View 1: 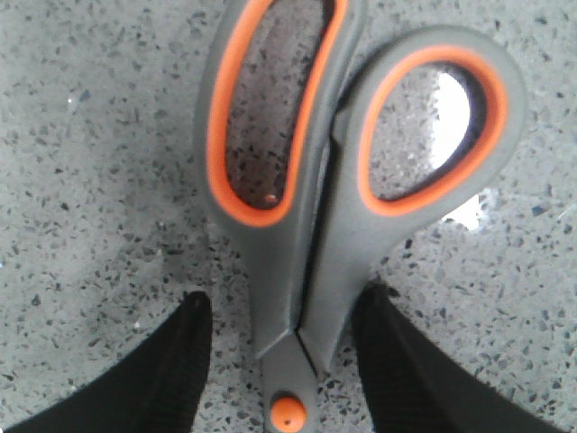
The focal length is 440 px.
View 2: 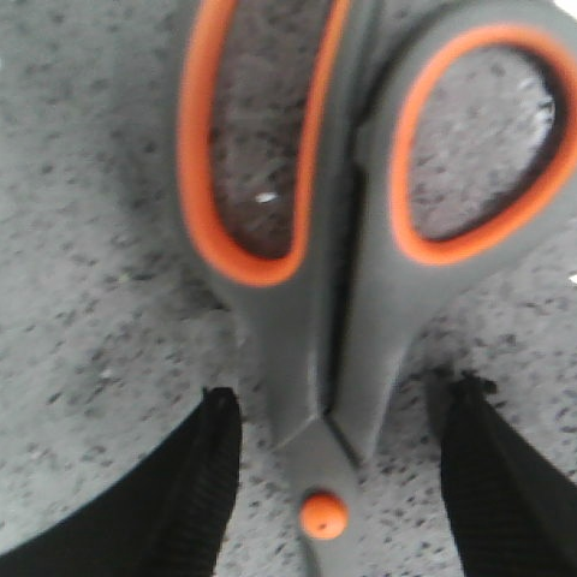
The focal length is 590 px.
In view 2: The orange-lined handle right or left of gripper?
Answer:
Right
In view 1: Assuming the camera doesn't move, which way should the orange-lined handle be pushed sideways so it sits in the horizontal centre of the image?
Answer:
Left
